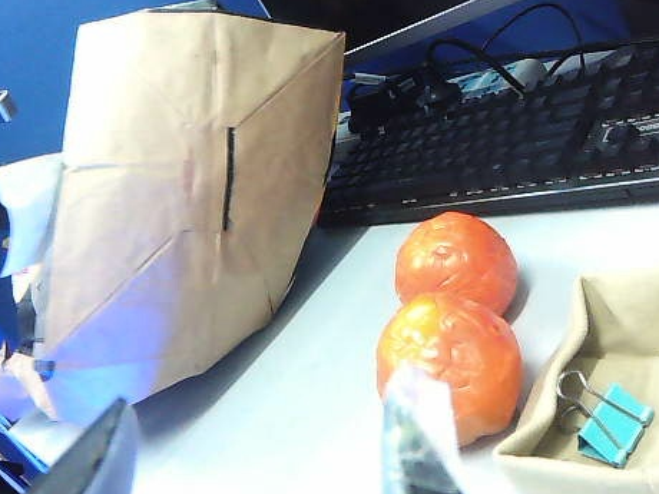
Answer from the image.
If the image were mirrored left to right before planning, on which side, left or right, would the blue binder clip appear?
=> left
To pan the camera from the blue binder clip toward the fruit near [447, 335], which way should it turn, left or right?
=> left
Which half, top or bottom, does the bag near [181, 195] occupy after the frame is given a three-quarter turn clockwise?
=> bottom
